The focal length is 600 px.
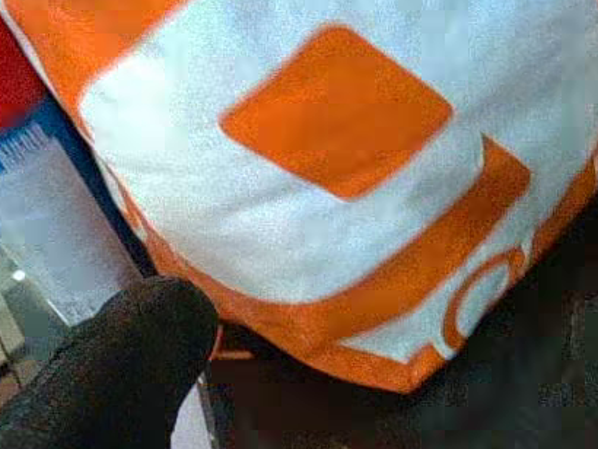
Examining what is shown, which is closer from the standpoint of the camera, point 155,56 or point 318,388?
point 155,56

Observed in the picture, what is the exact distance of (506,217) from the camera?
0.805ft

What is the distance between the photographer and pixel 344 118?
0.614 feet

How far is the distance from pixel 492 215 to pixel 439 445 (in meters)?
0.109

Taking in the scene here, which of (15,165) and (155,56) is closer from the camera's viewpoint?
(155,56)

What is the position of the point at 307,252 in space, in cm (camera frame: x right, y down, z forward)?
(0.3, 1.0, 21.3)

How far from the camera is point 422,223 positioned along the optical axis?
0.221 metres

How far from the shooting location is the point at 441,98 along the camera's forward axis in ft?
0.648

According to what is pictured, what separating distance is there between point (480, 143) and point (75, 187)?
18.0 centimetres

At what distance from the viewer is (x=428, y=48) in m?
0.188

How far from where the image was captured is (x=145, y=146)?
19.1 centimetres

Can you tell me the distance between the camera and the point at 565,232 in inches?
12.76

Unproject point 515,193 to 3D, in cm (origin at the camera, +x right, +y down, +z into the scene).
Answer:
(8.9, -1.3, 24.2)

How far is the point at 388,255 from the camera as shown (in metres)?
0.223

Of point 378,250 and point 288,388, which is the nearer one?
point 378,250

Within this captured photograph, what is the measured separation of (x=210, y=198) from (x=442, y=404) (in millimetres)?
156

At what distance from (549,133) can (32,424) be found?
22.6 cm

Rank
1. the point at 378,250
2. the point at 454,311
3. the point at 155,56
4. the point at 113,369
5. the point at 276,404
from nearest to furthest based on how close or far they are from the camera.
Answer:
1. the point at 113,369
2. the point at 155,56
3. the point at 378,250
4. the point at 454,311
5. the point at 276,404

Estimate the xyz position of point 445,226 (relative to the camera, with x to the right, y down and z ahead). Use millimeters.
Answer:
(57, 1, 228)

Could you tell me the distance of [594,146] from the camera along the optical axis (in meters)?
0.268

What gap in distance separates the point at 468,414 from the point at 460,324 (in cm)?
4.5

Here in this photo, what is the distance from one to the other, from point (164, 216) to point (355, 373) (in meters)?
0.112

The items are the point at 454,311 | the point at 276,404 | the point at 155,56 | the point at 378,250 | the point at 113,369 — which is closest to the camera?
the point at 113,369
